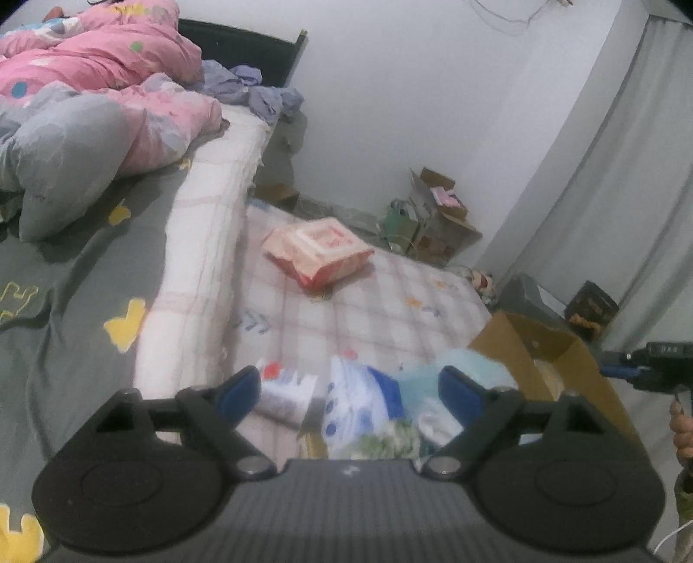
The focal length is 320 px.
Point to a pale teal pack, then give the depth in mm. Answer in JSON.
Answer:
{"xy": [480, 365], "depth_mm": 344}

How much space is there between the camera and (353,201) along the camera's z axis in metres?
2.02

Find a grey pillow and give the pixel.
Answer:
(65, 160)

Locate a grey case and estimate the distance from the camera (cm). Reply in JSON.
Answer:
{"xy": [533, 295], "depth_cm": 120.7}

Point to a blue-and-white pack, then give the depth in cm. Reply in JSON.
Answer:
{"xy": [360, 403], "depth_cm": 29.7}

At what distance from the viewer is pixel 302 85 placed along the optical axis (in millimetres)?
1513

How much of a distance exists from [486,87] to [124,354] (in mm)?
2198

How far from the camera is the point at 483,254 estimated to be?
5.690 feet

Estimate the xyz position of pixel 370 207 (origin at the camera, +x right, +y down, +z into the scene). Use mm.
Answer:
(127, -579, 2060)

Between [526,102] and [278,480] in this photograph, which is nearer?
[278,480]

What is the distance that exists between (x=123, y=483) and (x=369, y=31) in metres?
2.00

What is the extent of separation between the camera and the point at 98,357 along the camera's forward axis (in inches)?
7.86

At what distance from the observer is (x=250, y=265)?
1.524 ft

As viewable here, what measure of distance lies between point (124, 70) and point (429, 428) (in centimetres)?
128.3

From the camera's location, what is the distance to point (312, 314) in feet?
1.48

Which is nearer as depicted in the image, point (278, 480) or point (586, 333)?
point (278, 480)

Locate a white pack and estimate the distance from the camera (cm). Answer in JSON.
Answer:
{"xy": [282, 396], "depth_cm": 28.0}

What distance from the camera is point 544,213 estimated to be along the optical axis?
1594mm

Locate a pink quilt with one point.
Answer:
(108, 78)

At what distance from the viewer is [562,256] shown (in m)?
1.51

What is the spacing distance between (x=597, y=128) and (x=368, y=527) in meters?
2.12

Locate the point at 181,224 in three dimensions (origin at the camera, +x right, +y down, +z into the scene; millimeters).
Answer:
(-233, -99, 390)

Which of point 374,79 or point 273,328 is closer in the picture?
point 273,328
